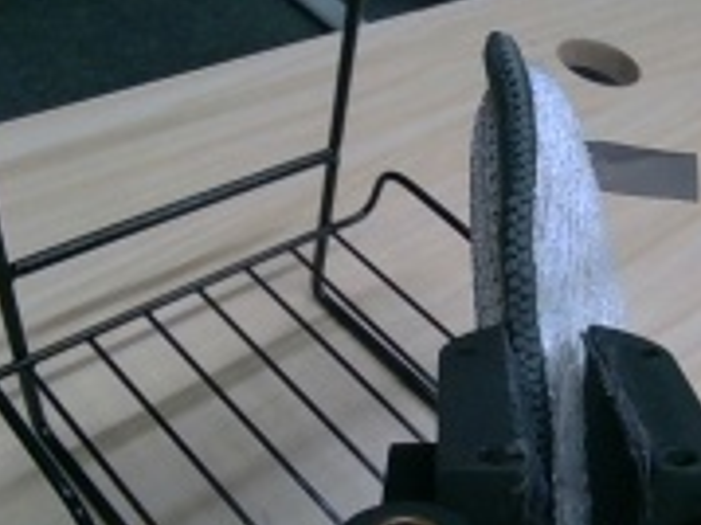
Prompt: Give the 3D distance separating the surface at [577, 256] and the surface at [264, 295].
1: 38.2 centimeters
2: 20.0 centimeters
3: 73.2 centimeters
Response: 2

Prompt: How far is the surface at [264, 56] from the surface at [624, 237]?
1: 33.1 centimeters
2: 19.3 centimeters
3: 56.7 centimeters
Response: 2

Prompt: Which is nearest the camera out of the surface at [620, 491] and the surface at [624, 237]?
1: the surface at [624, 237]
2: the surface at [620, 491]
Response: 2

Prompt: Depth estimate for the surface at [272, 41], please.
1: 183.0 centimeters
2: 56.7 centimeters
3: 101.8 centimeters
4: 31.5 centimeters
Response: 1

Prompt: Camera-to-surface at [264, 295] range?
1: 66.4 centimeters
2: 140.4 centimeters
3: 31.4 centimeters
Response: 3

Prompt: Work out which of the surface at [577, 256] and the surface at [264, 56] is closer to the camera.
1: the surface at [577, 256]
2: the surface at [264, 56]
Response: 1

